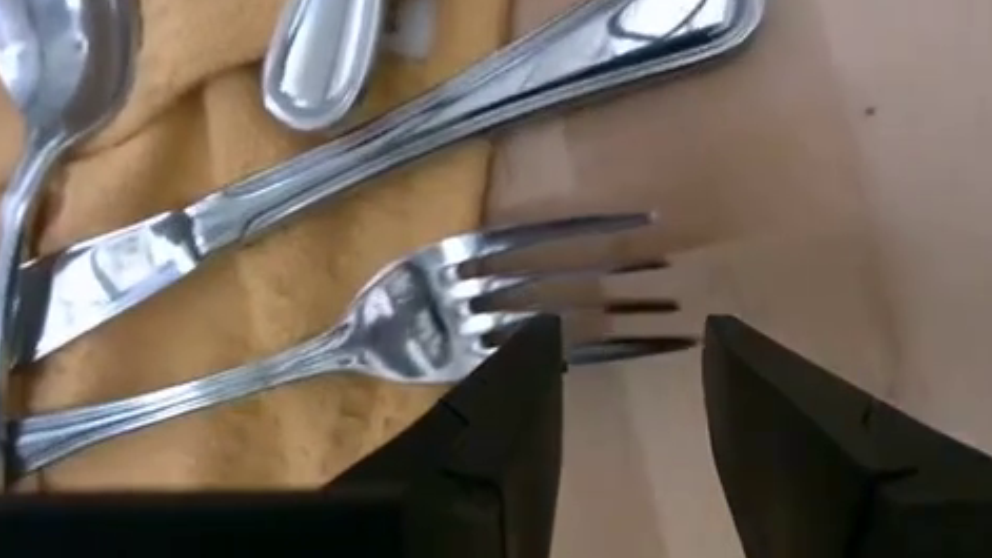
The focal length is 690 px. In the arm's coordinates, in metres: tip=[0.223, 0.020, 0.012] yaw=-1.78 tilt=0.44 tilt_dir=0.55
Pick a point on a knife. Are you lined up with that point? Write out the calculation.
Knife: pixel (403, 144)
Spot straight below the gripper: (656, 327)
Offset right in the image ≈ -0.045 m
Offset up in the image ≈ 0.033 m
Image right, in the arm's axes = (cos(yaw), sin(yaw)) = (cos(-1.78), sin(-1.78)) = (-0.208, -0.978)
Image up, in the arm's axes = (-sin(yaw), cos(yaw)) = (0.978, -0.208)
Move = offset right × image right + offset up × image up = -0.045 × (-0.208, -0.978) + 0.033 × (0.978, -0.208) = (0.042, 0.037) m
Goal = tip + move = (0.223, 0.020) + (0.042, 0.037) = (0.265, 0.057) m
Length of the move = √(0.042² + 0.037²) = 0.056 m
Lined up (within 0.02 m)? 0.056 ≥ 0.02, so no
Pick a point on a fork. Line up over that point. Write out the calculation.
Fork: pixel (382, 333)
Spot straight below the gripper: (656, 327)
Offset right in the image ≈ -0.052 m
Offset up in the image ≈ -0.003 m
Image right, in the arm's axes = (cos(yaw), sin(yaw)) = (cos(-1.78), sin(-1.78)) = (-0.208, -0.978)
Image up, in the arm's axes = (-sin(yaw), cos(yaw)) = (0.978, -0.208)
Move = offset right × image right + offset up × image up = -0.052 × (-0.208, -0.978) + (-0.003) × (0.978, -0.208) = (0.008, 0.051) m
Goal = tip + move = (0.223, 0.020) + (0.008, 0.051) = (0.231, 0.071) m
Length of the move = √(0.008² + 0.051²) = 0.052 m
Lined up already (within 0.02 m)? 0.052 ≥ 0.02, so no
